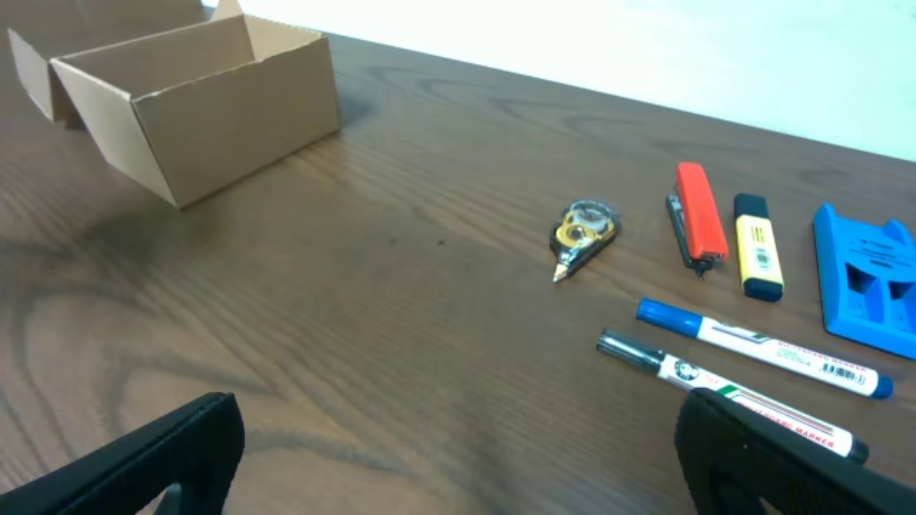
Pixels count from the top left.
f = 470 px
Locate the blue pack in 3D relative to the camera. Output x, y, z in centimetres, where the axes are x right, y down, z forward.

[28.9, -0.2, 32.2]

